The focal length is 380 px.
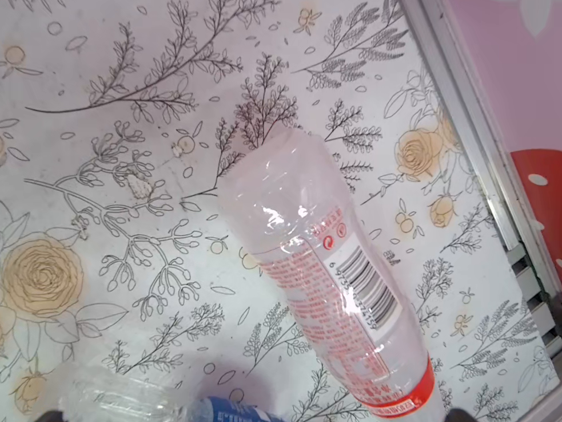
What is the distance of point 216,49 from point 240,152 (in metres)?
0.053

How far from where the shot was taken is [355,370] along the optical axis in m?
0.187

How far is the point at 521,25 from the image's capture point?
0.843 feet

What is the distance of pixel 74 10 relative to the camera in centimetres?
18.8

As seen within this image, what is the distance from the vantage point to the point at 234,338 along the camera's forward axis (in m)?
0.219

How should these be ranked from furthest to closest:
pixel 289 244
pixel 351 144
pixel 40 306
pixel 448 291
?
1. pixel 448 291
2. pixel 351 144
3. pixel 40 306
4. pixel 289 244

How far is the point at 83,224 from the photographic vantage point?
0.193 m

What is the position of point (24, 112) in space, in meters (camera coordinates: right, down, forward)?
(-0.128, -0.045, 0.183)

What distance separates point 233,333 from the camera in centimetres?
21.9

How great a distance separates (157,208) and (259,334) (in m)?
0.089

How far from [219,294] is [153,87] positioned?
111 mm

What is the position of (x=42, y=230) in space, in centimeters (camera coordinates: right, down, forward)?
(-12.2, 0.9, 18.8)

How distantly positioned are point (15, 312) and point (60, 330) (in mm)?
23

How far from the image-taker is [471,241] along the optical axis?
262 mm

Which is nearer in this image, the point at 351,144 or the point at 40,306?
the point at 40,306

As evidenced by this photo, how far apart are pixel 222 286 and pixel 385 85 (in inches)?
5.83

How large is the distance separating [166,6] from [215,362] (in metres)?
0.183

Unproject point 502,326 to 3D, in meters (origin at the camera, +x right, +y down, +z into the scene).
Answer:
(0.150, 0.074, 0.273)

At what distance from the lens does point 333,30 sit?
0.748 ft

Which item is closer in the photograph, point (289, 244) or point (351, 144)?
point (289, 244)

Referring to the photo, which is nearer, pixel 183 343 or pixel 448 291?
pixel 183 343

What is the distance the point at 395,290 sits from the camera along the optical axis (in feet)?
0.615

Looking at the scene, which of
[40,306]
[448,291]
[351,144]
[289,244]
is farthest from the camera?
[448,291]
